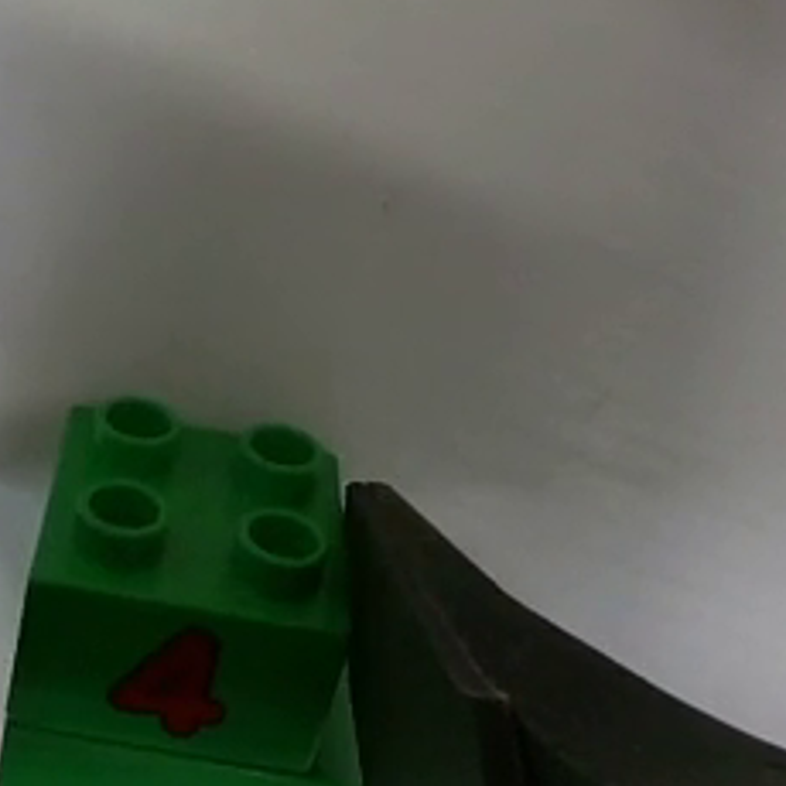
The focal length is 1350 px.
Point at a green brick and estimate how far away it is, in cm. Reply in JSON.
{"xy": [186, 603], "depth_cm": 12.7}
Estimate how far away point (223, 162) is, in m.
0.138
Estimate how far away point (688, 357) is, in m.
0.147
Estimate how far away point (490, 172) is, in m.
0.138
